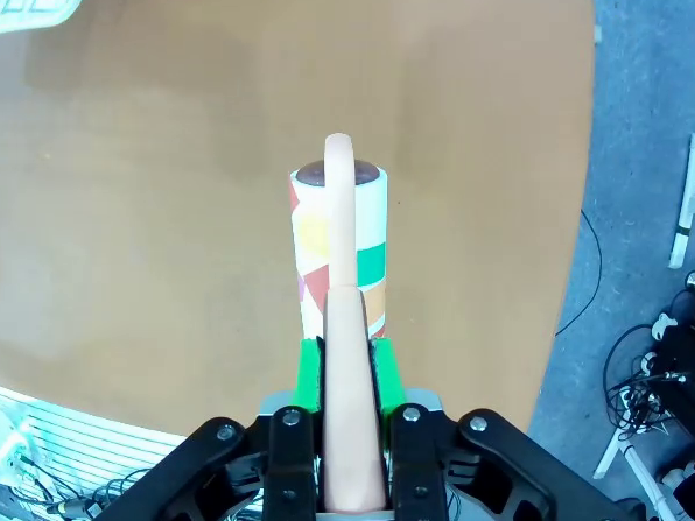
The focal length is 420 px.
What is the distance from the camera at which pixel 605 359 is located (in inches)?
47.49

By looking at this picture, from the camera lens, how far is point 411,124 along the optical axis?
1.253 ft

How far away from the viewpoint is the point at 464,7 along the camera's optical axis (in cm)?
34.6

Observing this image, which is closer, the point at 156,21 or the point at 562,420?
the point at 156,21

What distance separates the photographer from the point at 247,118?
39.1 cm

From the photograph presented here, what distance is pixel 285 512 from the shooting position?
83 millimetres

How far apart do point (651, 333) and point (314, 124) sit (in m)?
1.377

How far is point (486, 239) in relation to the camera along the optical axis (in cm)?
40.8

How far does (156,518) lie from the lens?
7.9cm

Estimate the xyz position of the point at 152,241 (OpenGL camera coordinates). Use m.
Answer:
(-0.221, 0.022, -0.443)

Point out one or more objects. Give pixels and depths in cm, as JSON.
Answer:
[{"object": "lint roller", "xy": [339, 243], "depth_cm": 17.1}, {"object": "table", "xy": [156, 218], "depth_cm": 43.6}]

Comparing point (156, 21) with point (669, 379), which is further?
point (669, 379)

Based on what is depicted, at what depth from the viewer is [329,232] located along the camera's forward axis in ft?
0.567

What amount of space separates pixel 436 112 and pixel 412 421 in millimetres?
331

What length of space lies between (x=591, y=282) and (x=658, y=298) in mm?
291

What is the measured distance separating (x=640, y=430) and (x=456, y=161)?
5.138ft

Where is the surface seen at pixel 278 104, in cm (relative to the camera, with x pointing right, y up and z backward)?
(-6.7, 15.0, -38.4)
